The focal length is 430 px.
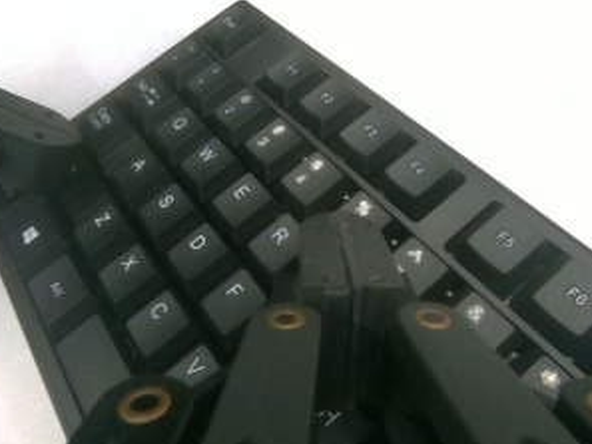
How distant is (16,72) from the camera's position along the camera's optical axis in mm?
208

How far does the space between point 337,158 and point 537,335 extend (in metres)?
0.068

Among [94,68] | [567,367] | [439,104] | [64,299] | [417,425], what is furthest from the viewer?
[94,68]

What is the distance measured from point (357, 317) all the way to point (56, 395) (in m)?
0.089

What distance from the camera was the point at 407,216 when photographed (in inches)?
4.59

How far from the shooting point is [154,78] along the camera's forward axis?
6.16 inches

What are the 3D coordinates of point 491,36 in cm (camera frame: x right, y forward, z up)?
(7.5, 16.6, 7.2)

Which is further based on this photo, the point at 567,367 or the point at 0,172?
the point at 0,172

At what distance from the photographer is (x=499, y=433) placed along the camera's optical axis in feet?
0.151

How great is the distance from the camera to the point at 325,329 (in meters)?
0.075

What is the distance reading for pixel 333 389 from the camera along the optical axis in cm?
7.7

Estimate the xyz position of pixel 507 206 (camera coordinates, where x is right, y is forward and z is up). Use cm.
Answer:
(5.4, 10.9, 0.4)

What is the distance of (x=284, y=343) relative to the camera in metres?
0.062

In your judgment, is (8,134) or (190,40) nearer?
(8,134)

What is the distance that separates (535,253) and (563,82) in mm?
83

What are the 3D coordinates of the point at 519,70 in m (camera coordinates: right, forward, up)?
(0.081, 0.156, 0.055)

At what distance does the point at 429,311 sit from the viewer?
0.069 meters

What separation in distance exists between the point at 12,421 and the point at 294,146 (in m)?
0.117

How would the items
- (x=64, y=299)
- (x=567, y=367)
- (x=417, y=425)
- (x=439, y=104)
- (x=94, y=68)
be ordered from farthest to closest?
(x=94, y=68)
(x=439, y=104)
(x=64, y=299)
(x=567, y=367)
(x=417, y=425)

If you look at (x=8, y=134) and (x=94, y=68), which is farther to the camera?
(x=94, y=68)

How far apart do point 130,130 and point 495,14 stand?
147 millimetres

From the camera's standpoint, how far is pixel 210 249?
0.120 metres
